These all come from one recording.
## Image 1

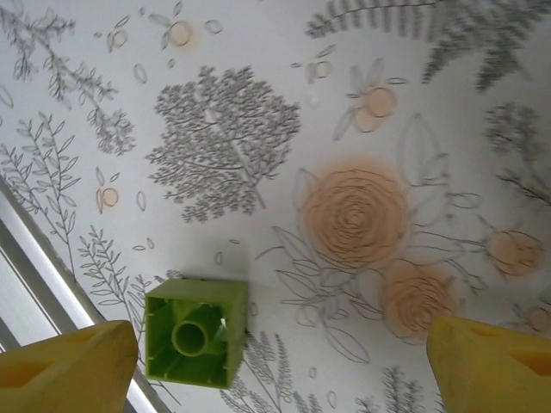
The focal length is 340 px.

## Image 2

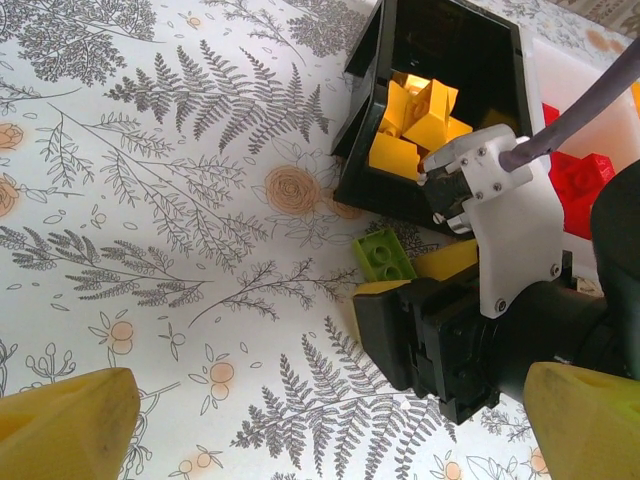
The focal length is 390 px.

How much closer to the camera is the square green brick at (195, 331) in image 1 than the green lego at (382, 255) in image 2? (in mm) 146 millimetres
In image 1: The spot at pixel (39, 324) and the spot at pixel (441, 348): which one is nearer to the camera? the spot at pixel (441, 348)
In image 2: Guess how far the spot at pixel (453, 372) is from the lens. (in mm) approx. 170 millimetres
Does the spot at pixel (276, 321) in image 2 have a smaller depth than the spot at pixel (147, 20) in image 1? no
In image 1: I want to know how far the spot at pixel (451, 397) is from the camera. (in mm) approx. 83 millimetres
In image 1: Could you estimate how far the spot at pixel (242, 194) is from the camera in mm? approx. 133 millimetres
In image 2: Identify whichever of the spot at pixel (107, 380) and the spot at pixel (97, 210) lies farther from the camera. the spot at pixel (97, 210)
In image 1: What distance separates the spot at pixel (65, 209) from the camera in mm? approx. 144 millimetres
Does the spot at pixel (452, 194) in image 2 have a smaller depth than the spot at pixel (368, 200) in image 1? no
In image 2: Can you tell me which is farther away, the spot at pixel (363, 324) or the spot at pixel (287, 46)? the spot at pixel (287, 46)
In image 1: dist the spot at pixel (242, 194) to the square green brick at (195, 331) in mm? approx. 55 millimetres
